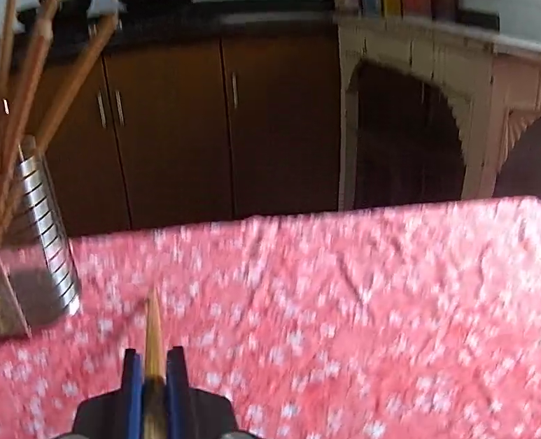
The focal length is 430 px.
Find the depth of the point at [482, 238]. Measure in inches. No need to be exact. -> Its depth is about 18 inches.
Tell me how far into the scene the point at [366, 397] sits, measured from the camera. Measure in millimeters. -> Looks like 258 millimeters.
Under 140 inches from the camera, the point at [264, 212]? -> Yes.
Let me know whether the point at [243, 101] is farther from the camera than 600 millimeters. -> Yes.
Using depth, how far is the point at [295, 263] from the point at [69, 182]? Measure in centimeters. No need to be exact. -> Best guess: 125 centimeters.
